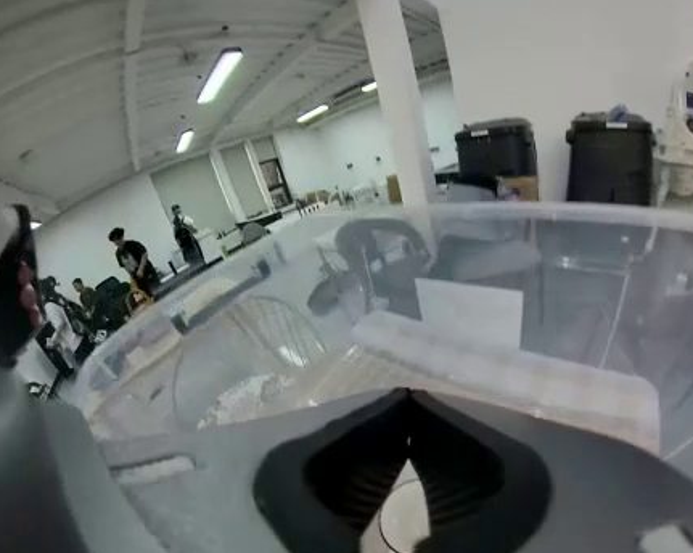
how far away is pixel <505, 243> from pixel <415, 131>
Answer in cm. Round it. Number only. 176
Is the gap between the camera and pixel <619, 383> smaller than 10 centimetres? No
What's the camera depth reading for pixel <600, 243>? Answer in cm. Round it. Number only. 15
How far does pixel <216, 323> lie from the point of view of this shot? Answer in cm. Round it. Number only. 37
Find the distance between pixel <505, 243> and the camera. Answer in cm. Round it. Number only. 23
